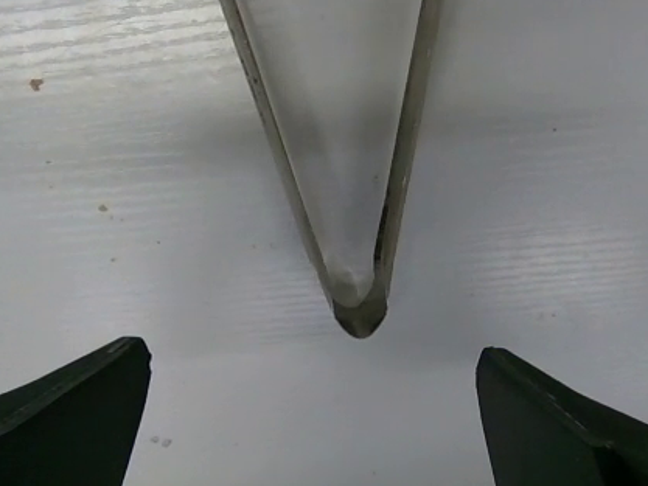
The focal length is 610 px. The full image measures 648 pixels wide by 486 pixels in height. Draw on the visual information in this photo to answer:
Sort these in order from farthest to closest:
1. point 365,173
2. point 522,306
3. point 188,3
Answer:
point 522,306 > point 365,173 > point 188,3

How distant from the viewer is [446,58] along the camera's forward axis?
8.30 inches

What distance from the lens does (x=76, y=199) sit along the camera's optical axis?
221mm

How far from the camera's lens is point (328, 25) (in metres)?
0.206

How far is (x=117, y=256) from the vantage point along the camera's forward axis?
0.749 ft

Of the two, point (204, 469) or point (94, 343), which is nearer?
point (94, 343)

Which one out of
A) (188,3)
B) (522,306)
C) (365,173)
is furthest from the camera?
(522,306)

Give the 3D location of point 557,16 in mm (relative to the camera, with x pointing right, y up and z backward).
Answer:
(78, 76, -208)

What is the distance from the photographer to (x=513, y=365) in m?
0.123

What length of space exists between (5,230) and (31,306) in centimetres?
3.1

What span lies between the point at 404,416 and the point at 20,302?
0.161m

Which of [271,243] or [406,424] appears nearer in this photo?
[271,243]

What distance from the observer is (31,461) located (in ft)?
0.311

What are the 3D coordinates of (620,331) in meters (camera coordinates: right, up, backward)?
(0.124, -0.037, -0.249)

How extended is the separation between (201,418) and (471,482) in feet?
0.414

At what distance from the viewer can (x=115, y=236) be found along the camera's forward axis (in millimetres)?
226

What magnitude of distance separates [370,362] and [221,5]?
0.471 feet

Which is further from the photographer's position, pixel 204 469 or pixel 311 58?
pixel 204 469

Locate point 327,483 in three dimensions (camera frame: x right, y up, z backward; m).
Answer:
(0.001, -0.108, -0.268)

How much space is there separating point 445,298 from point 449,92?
0.079 m

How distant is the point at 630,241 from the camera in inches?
9.29

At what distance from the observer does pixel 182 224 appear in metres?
0.226

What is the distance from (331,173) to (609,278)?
0.120m
